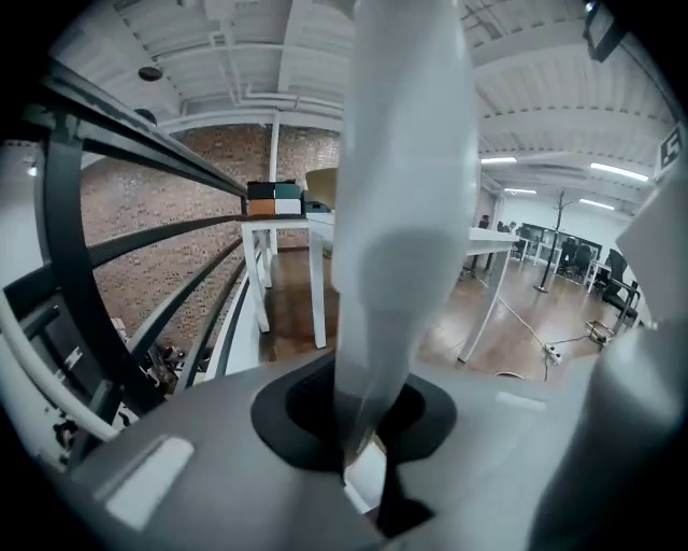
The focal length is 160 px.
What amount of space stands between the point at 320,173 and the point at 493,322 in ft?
5.594

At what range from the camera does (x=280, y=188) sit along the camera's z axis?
74.5 cm

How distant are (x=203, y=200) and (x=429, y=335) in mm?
3222

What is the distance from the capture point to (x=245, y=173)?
201.8 cm

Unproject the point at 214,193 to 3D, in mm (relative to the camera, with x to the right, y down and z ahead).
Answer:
(-1960, -1201, 1900)

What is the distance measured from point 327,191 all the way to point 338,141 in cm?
281.8

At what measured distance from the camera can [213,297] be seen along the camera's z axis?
2.351 metres

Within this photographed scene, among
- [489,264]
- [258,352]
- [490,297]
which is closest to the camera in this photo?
[490,297]

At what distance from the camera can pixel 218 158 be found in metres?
1.754

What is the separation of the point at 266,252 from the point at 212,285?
5.755ft

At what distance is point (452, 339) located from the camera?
967 mm

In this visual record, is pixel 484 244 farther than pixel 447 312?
No

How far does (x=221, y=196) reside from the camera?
1968mm

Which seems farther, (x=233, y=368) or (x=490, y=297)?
(x=490, y=297)

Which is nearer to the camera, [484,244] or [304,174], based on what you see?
[484,244]

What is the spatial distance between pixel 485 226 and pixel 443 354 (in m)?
5.020

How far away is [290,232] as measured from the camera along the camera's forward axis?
2575 mm

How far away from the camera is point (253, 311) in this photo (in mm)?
1012

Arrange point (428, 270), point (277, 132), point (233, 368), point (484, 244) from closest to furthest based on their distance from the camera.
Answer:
point (428, 270), point (484, 244), point (233, 368), point (277, 132)

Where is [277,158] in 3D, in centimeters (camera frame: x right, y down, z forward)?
(-105.1, -179.0, 212.4)

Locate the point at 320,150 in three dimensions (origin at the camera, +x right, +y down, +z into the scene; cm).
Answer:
(-40.7, -206.7, 233.0)

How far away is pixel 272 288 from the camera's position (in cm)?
146.9

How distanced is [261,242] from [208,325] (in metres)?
1.147
